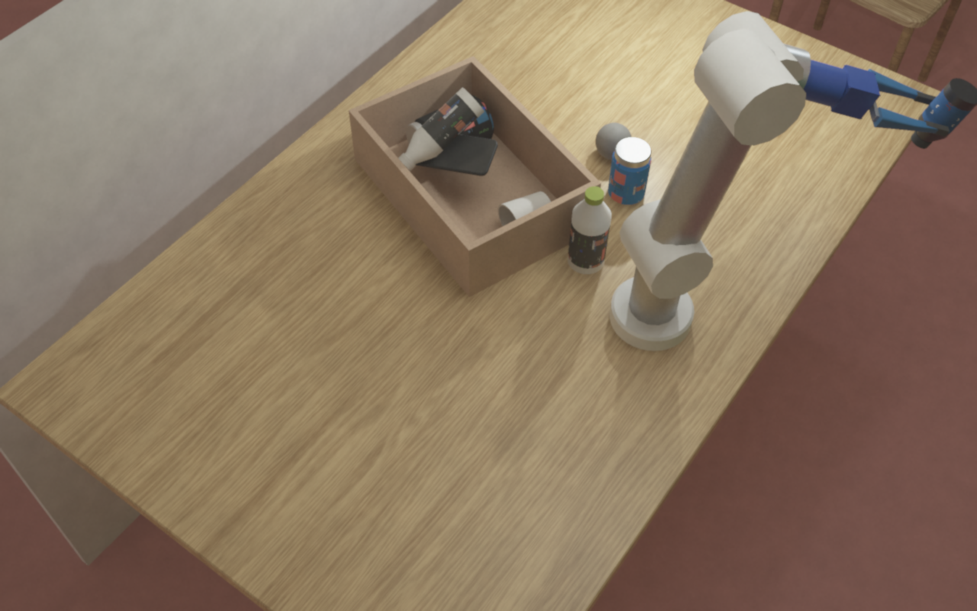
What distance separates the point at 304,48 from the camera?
2.060 meters

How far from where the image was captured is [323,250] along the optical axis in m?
1.777

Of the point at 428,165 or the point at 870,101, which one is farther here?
the point at 428,165

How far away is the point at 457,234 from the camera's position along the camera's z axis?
1645 millimetres

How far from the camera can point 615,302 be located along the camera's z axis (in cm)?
167.3

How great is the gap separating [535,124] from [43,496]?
3.975 feet

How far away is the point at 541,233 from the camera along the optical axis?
5.622ft

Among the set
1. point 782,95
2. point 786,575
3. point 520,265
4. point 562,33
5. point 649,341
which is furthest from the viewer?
point 786,575

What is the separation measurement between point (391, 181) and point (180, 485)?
61.6cm

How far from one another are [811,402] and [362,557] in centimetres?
150.4

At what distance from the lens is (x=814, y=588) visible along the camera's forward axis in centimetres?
230.1

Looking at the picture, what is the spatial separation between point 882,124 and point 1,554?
2021 mm

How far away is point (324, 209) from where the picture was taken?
1834 mm

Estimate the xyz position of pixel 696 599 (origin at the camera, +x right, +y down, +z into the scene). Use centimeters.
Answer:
(45.5, 64.3, 228.3)

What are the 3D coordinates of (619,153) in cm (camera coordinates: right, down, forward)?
(22.2, -25.7, 177.1)

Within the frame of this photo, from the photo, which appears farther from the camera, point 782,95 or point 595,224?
point 595,224

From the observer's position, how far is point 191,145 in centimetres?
192.0

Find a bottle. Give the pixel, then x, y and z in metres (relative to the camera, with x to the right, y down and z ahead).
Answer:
(442, 128), at (-0.077, -0.294, 1.738)
